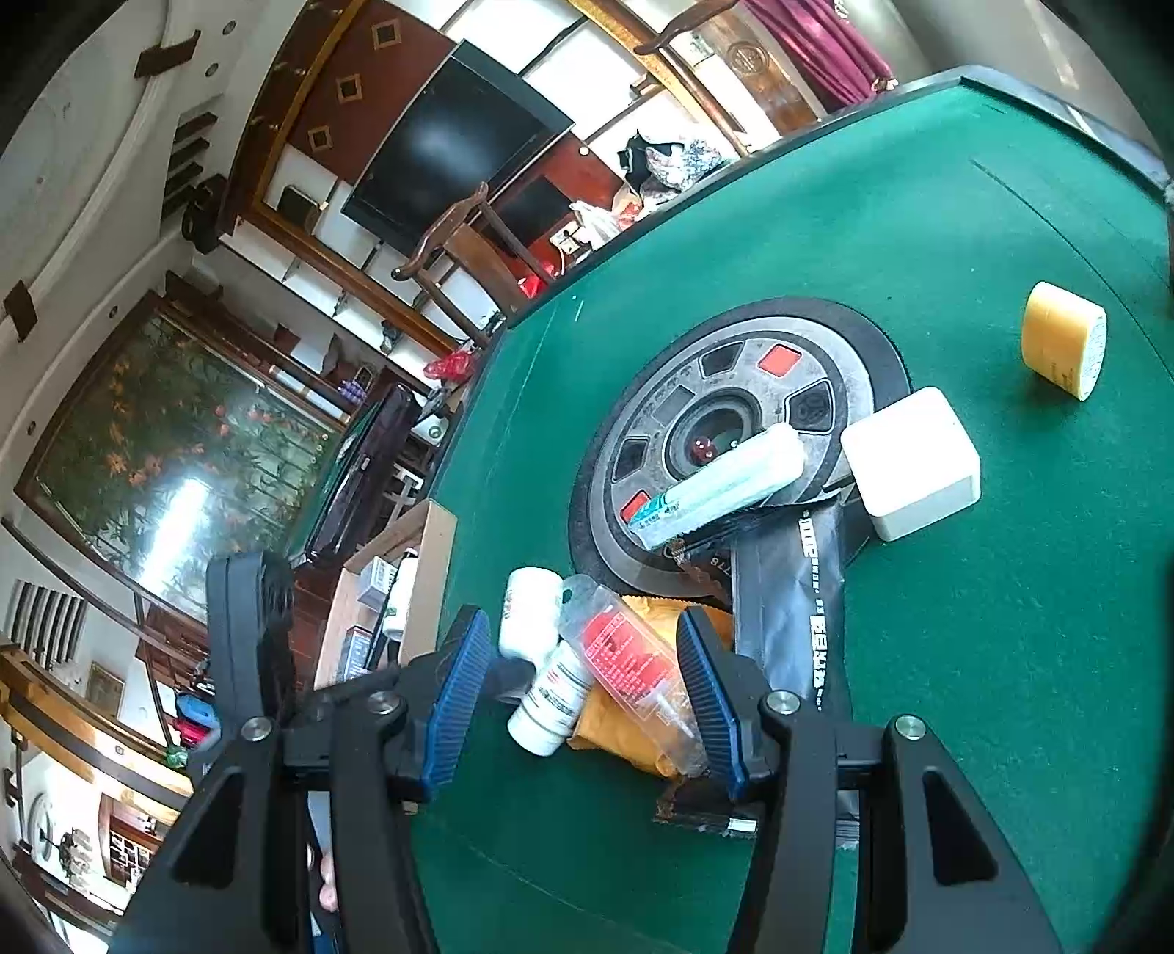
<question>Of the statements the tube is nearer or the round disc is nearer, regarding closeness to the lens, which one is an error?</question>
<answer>the round disc is nearer</answer>
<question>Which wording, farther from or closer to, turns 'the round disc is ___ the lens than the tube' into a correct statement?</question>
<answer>farther from</answer>
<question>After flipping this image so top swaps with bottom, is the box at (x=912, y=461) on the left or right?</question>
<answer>right</answer>
